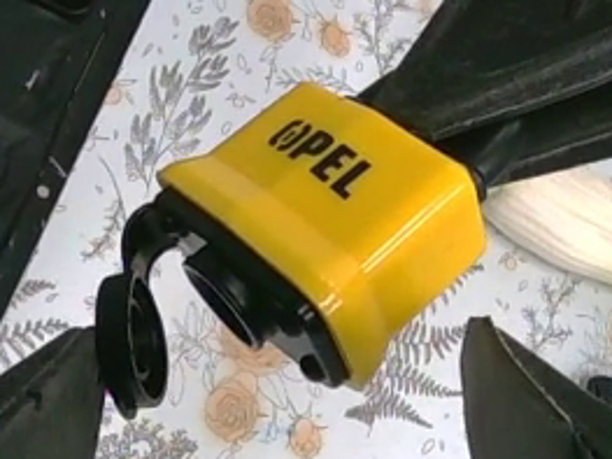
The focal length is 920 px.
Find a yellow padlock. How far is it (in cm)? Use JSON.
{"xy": [326, 222], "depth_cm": 13.9}
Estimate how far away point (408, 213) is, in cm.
13.9
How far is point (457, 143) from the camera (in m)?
0.159
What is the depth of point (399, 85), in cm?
16.0
